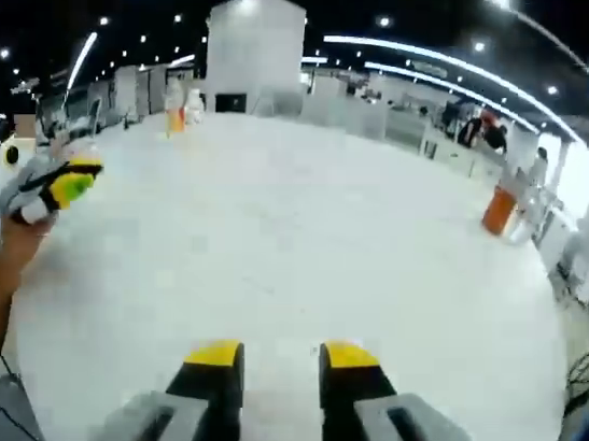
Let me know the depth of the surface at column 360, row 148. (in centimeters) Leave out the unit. 52.9
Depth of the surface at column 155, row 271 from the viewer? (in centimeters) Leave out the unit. 18.0
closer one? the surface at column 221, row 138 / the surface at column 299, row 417 surface at column 299, row 417
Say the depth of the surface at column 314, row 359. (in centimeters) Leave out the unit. 14.9
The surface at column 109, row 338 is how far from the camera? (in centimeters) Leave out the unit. 12.0
